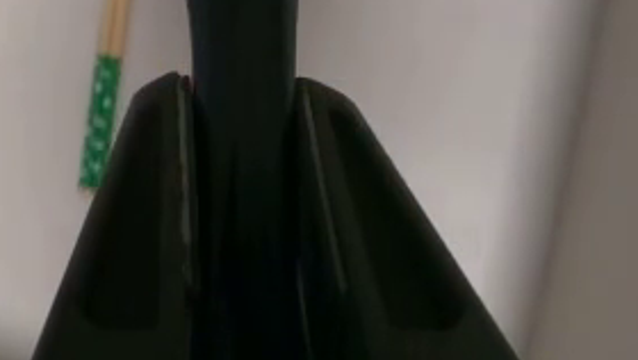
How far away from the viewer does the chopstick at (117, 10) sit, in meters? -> about 0.399 meters
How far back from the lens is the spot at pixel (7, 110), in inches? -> about 15.2 inches
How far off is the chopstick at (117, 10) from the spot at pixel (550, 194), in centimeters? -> about 24.7 centimeters
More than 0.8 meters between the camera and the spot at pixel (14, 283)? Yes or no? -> no
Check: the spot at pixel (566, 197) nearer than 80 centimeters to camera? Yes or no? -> yes
